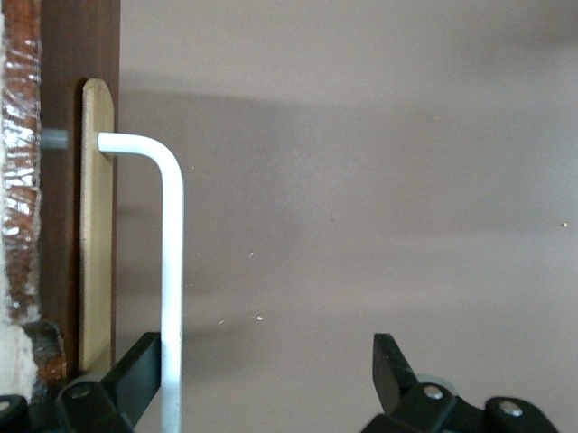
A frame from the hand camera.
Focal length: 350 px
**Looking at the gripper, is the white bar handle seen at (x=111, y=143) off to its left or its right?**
left

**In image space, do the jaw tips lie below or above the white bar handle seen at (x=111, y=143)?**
below

